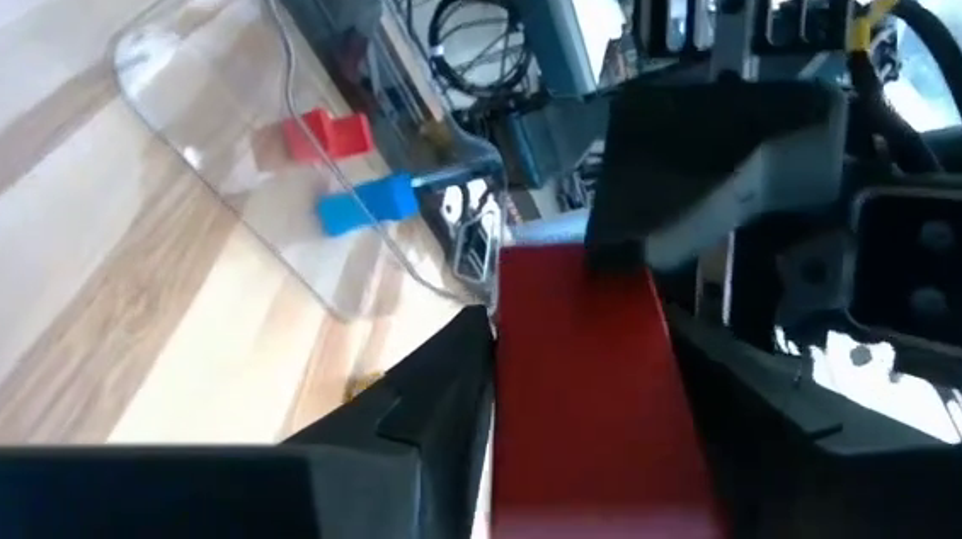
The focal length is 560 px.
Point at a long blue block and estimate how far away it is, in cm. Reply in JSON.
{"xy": [389, 198], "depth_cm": 38.8}
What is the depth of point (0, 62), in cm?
22.1
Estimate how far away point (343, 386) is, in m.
0.382
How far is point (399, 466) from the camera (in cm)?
4.8
